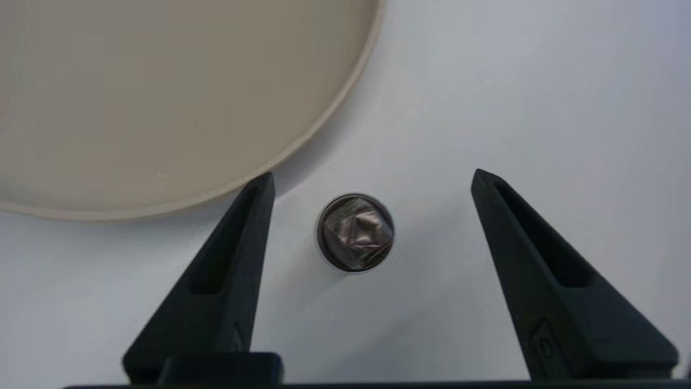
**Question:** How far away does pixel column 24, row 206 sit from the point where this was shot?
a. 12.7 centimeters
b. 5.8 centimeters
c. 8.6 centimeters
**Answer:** a.

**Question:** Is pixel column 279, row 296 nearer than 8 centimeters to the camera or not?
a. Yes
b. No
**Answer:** b.

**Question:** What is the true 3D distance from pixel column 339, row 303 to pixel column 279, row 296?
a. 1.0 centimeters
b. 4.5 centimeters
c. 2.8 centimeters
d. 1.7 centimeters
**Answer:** c.

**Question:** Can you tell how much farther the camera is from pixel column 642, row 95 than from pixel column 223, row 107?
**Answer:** 2.5 centimeters

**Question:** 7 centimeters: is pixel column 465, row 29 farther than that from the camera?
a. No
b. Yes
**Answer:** b.

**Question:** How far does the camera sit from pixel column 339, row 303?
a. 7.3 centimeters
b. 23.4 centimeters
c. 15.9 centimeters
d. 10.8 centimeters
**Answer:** c.

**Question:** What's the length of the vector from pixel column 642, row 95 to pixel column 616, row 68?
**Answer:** 2.0 centimeters

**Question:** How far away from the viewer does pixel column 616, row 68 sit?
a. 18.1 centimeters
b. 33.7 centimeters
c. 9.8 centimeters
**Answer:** a.

